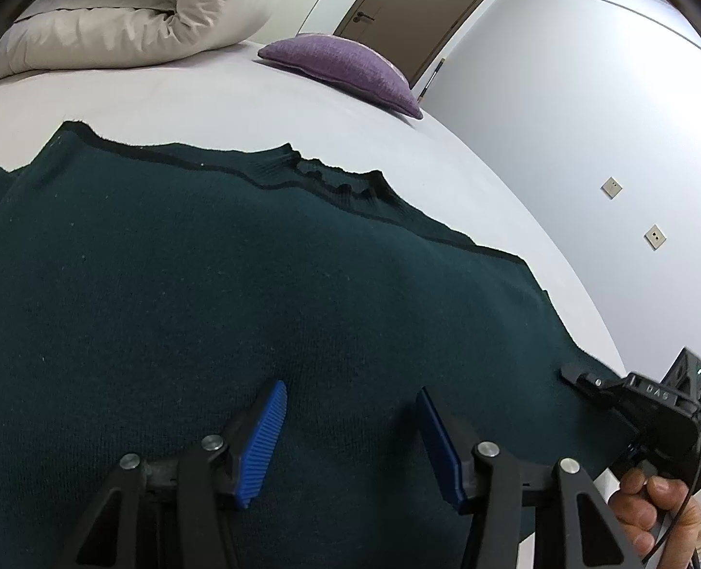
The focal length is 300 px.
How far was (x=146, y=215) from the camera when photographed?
4.57 inches

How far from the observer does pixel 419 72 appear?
224.4 cm

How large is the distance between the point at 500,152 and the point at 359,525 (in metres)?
2.032

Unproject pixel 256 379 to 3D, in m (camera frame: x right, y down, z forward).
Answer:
(-0.036, 0.036, 0.105)

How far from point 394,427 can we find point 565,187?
5.468ft

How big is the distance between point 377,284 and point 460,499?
11.3 cm

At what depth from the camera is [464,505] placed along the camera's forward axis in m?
0.055

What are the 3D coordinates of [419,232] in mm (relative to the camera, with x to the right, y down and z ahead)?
(58, -45, 245)

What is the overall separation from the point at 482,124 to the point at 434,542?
2259 mm

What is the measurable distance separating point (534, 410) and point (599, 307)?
4.387 ft

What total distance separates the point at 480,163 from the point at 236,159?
0.794 metres

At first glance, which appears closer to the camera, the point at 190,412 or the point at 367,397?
the point at 190,412

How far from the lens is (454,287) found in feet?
0.607

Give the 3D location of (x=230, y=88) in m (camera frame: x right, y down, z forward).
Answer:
(-0.164, -0.276, 0.319)

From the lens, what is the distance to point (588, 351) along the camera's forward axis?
32.6cm

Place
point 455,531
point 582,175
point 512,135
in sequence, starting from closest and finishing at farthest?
point 455,531 < point 582,175 < point 512,135

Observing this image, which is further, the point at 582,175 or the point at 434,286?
the point at 582,175

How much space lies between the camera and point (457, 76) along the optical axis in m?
1.972

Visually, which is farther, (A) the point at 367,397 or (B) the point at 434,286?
(B) the point at 434,286

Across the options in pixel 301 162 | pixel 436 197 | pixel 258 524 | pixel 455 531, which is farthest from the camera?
pixel 436 197

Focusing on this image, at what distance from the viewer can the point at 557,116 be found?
3.956 feet

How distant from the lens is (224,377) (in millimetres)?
100

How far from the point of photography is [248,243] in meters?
0.134
